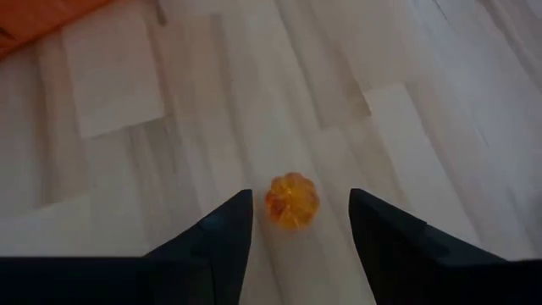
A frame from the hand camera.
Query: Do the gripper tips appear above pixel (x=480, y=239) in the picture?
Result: yes
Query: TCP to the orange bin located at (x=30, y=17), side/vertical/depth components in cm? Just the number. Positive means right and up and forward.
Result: [-12.6, 7.1, 4.8]
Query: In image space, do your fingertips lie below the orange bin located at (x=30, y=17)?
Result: yes
